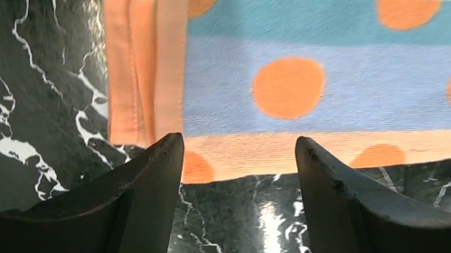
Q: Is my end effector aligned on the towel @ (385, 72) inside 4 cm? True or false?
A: false
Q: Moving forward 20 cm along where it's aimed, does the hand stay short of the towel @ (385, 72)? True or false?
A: false
